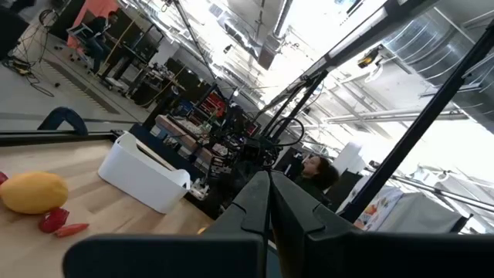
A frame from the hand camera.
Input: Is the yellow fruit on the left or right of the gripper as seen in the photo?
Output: left
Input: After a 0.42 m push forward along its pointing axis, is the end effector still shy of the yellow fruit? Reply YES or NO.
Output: NO
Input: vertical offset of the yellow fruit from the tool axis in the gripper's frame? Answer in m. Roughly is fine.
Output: 0.11 m down
